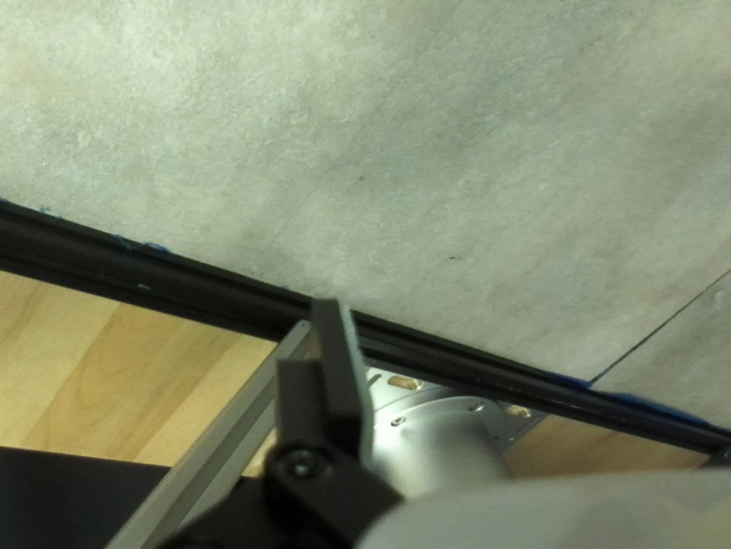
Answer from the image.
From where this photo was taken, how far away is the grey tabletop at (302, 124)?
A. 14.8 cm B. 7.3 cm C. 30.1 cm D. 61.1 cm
C.
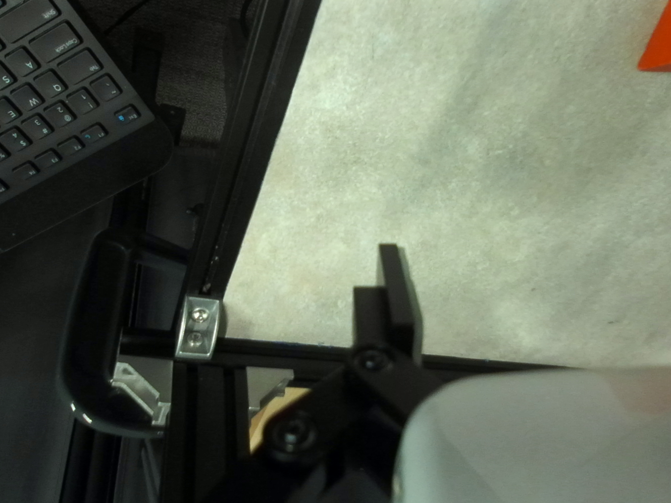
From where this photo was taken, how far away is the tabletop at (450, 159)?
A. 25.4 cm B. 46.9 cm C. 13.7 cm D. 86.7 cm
A.
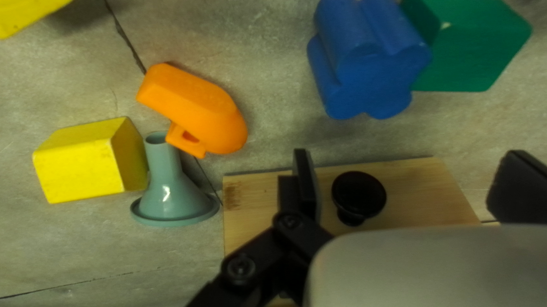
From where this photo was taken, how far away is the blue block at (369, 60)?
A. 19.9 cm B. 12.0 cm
B.
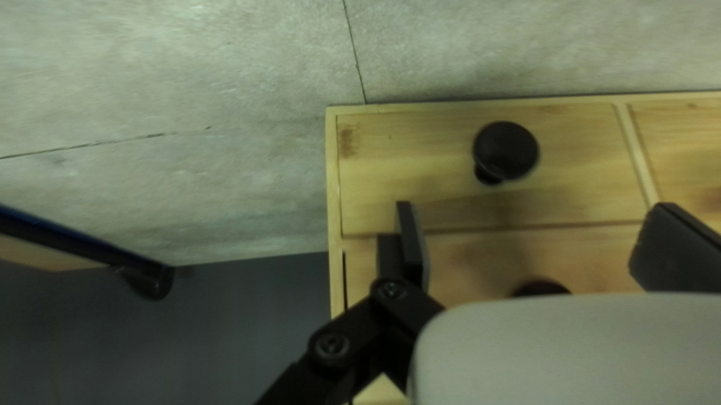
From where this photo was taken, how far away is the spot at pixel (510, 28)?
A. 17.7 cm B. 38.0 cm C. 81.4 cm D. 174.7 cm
A.
